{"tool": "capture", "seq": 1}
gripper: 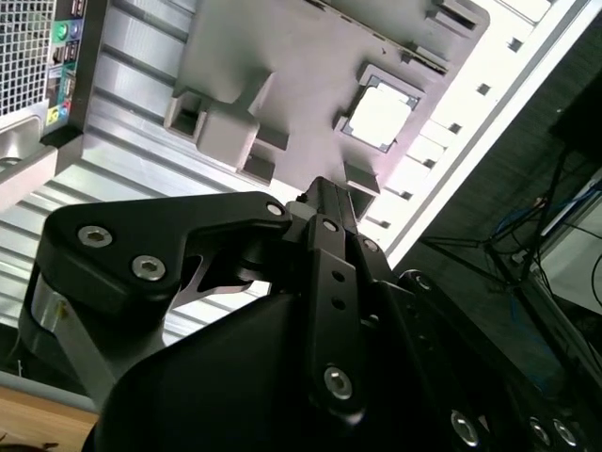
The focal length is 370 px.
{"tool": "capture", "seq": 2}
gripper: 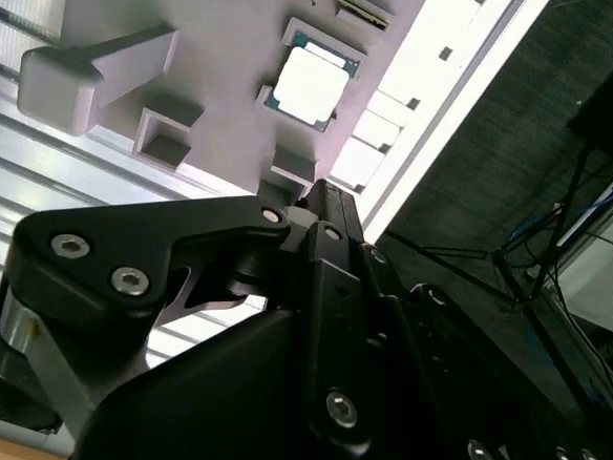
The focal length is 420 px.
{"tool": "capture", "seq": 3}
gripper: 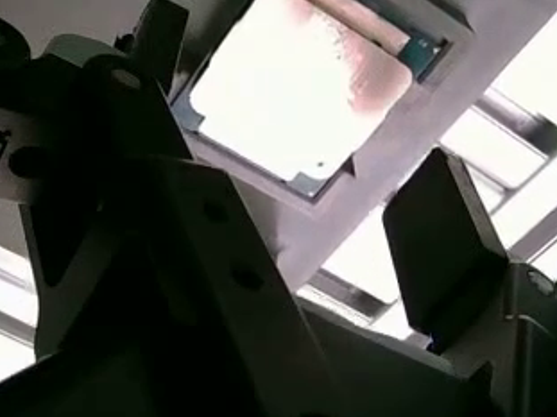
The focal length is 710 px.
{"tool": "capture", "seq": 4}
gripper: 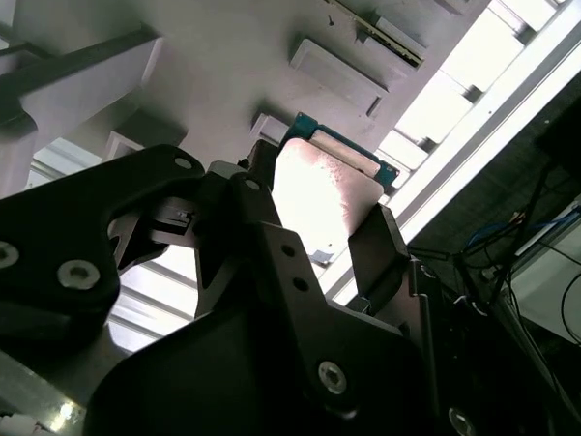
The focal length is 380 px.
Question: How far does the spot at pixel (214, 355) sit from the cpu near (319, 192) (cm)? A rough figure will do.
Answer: Around 9 centimetres

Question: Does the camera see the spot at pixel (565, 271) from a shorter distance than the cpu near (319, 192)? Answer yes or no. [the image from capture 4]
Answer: No

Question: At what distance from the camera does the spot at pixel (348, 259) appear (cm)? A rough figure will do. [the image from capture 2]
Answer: Around 12 centimetres

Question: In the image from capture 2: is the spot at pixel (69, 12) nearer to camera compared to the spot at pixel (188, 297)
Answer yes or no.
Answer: No

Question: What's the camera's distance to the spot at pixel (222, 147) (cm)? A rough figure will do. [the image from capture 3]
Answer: Around 18 centimetres

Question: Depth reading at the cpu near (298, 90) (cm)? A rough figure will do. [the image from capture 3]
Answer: Around 17 centimetres

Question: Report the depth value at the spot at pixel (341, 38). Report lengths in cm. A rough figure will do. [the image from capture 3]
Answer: Around 16 centimetres

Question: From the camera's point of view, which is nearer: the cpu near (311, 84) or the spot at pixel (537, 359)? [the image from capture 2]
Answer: The cpu near (311, 84)

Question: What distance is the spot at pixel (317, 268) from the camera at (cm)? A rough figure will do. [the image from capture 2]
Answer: Around 10 centimetres

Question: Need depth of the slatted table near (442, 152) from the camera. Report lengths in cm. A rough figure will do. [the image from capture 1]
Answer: Around 36 centimetres

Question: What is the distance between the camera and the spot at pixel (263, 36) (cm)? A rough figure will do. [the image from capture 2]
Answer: Around 28 centimetres

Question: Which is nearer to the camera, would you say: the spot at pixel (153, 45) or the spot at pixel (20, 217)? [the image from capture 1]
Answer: The spot at pixel (153, 45)

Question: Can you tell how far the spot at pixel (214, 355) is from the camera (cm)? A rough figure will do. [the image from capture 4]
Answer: Around 7 centimetres

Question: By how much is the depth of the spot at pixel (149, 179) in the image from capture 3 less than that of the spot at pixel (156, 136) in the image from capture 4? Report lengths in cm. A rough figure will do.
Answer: 13 centimetres

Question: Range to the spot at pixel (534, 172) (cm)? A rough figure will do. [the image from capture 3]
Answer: Around 21 centimetres

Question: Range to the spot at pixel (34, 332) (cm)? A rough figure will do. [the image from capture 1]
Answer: Around 9 centimetres

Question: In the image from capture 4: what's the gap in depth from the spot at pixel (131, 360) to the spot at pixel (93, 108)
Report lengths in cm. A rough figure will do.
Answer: Around 11 centimetres

